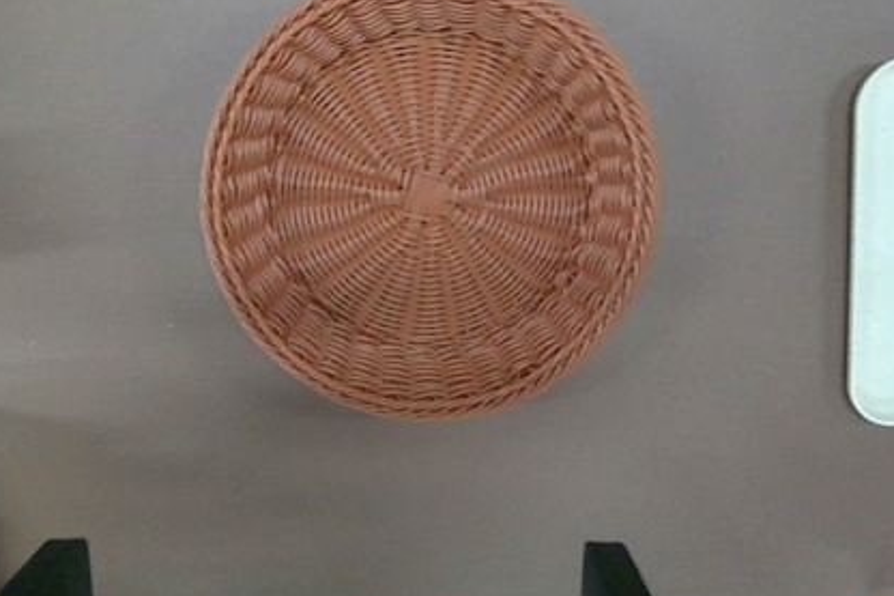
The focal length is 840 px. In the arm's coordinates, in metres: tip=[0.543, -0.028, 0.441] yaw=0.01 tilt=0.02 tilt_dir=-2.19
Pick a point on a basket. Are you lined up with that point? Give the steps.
Basket: at (428, 186)
Spot straight below the gripper: (393, 248)
Error right in the image ≈ 0.025 m
Error up in the image ≈ 0.044 m
Image right, in the arm's axes = (cos(yaw), sin(yaw)) = (cos(0.01), sin(0.01)) = (1.000, 0.010)
Image up, in the arm's axes = (-sin(yaw), cos(yaw)) = (-0.010, 1.000)
Move = error right · image right + error up · image up = 0.025 · (1.000, 0.010) + 0.044 · (-0.010, 1.000) = (0.025, 0.044) m
Goal = tip + move = (0.543, -0.028) + (0.025, 0.044) = (0.568, 0.016) m
Length of the move = √(0.025² + 0.044²) = 0.051 m
Lined up (within 0.02 m)? 0.051 ≥ 0.02, so no
